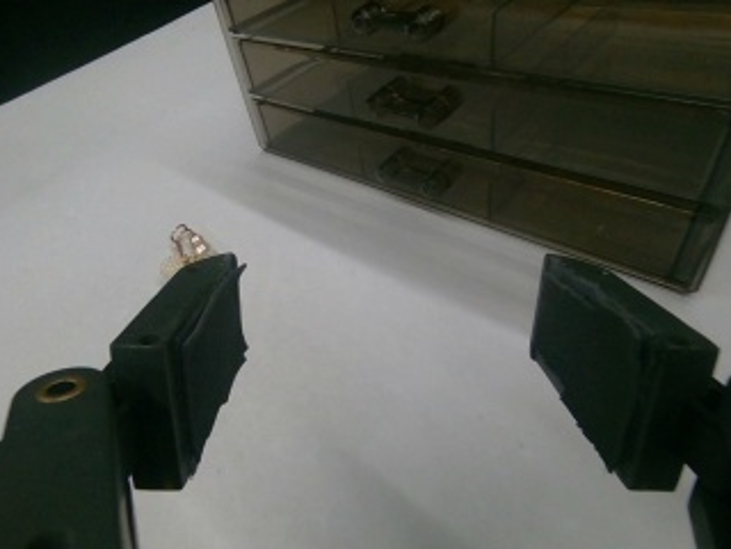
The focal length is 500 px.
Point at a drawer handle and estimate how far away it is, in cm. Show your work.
Position in the image: (405, 99)
Endpoints: (410, 118), (417, 82)
Size in pixels = √((417 - 410)² + (118 - 82)²) = 37 px
Physical size ≈ 1.5 cm
Distance = focal length × physical size / size in pixels = 500 × 1.5 / 37 = 20.3 cm
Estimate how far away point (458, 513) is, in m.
0.138
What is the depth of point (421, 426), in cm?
15.8
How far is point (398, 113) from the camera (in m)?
0.214
